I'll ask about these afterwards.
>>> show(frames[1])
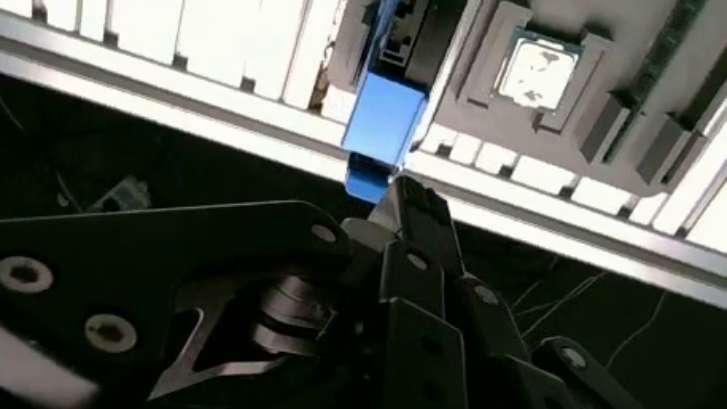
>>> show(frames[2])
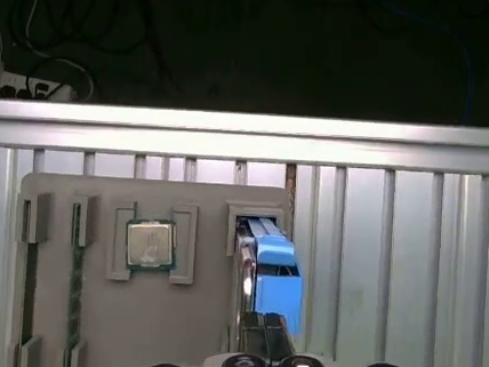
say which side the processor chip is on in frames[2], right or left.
left
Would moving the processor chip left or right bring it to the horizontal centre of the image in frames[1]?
left
